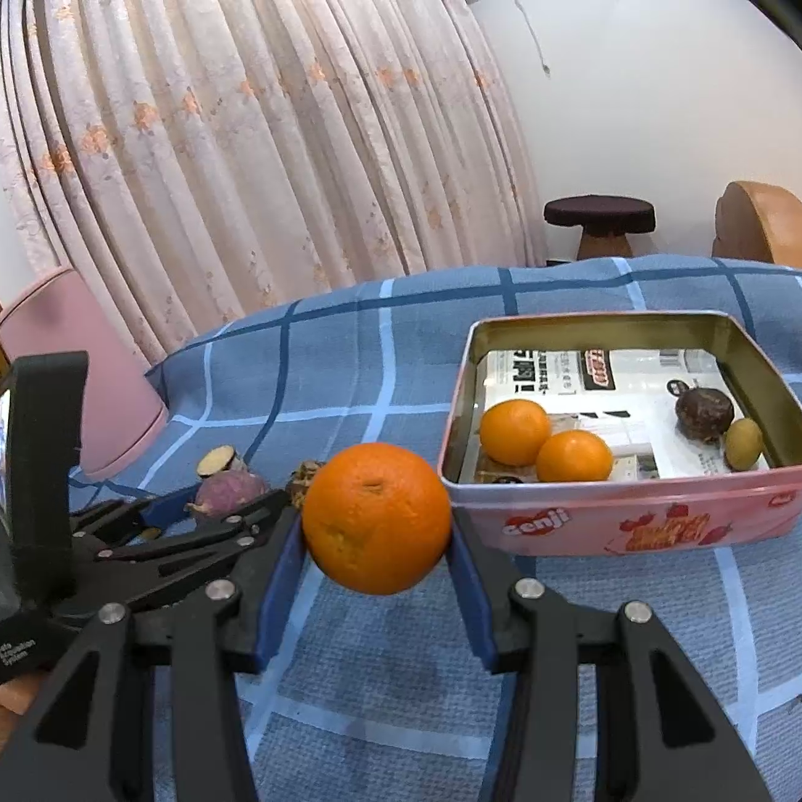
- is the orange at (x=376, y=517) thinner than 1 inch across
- No.
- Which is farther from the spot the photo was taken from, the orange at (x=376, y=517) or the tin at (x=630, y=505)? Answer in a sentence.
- Of the orange at (x=376, y=517) and the tin at (x=630, y=505), the one sitting further away is the tin.
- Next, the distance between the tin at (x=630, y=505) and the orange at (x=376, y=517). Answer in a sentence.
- The segment joining the tin at (x=630, y=505) and the orange at (x=376, y=517) has a length of 4.0 inches.
